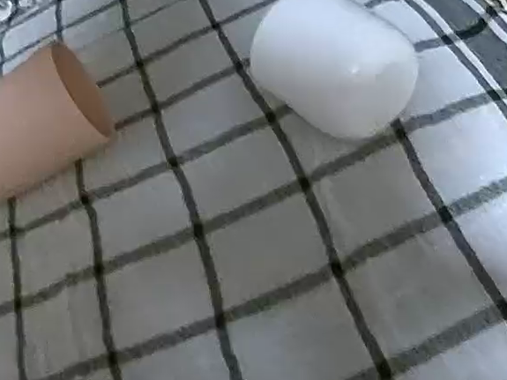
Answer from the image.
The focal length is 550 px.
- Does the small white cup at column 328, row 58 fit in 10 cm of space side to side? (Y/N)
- Y
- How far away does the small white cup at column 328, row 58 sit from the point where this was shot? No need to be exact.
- 24 cm
